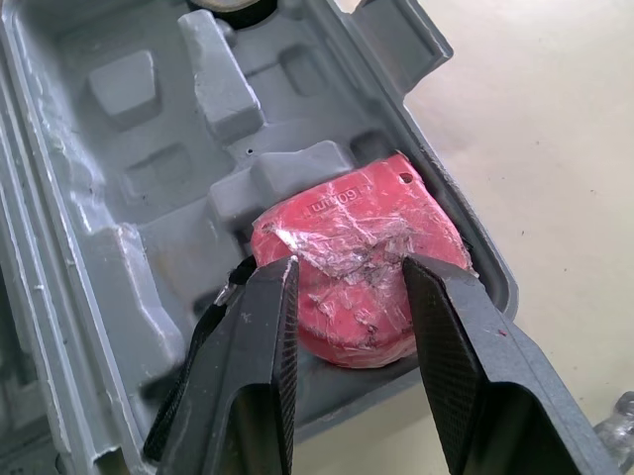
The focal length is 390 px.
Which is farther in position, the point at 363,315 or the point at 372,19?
the point at 372,19

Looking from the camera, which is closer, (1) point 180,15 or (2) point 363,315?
(2) point 363,315

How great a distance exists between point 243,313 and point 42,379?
0.078m

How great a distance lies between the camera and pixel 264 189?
128mm

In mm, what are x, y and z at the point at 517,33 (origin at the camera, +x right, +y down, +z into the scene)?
(82, -84, 156)

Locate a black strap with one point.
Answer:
(192,357)

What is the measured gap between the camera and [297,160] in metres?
0.128

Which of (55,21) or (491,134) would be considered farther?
(55,21)

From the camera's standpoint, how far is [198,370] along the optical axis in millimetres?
61

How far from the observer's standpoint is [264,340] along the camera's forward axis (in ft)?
0.210

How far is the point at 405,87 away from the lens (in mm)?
129

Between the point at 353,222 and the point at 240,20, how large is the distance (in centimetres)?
10.3

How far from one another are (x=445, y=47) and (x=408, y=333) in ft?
0.291

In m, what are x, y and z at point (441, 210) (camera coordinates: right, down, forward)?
(0.036, -0.009, 0.114)

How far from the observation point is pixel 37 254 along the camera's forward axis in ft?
0.396

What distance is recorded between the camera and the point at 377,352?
0.330 feet

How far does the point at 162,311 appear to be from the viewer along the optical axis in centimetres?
12.4

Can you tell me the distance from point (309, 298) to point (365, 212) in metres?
0.030
